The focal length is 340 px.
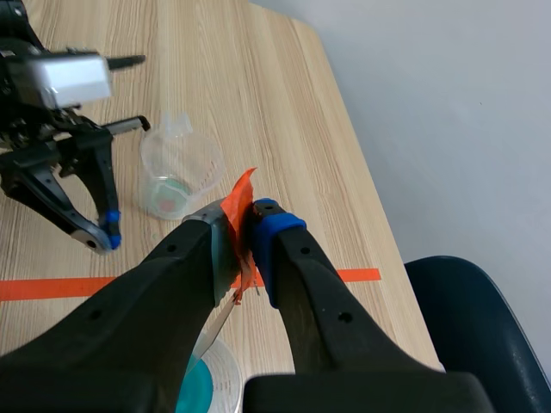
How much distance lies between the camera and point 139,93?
1.672 ft

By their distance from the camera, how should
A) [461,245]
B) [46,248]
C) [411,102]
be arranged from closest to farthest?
[46,248] < [411,102] < [461,245]

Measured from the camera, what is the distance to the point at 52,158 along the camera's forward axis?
0.231 m

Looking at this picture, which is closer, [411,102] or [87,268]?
[87,268]

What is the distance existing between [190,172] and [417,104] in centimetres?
68.4

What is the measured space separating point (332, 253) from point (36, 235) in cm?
38.3

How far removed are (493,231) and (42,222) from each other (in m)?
1.184

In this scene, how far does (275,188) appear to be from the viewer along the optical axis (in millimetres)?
538

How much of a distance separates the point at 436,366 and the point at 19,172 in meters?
0.563

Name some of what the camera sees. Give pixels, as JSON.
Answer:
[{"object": "clear cup", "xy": [176, 168]}, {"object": "blue beaker", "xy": [202, 388]}]

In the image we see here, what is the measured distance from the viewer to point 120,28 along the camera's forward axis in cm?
55.8

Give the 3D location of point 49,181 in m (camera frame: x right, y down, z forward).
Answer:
(-0.158, -0.015, 0.228)

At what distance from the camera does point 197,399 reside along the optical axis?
0.329 m

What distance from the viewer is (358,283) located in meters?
0.517

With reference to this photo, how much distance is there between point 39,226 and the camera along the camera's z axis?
0.358 metres

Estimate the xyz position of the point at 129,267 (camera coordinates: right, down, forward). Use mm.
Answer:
(-171, 71, 380)

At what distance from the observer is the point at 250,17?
2.461 feet

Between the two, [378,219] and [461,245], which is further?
[461,245]
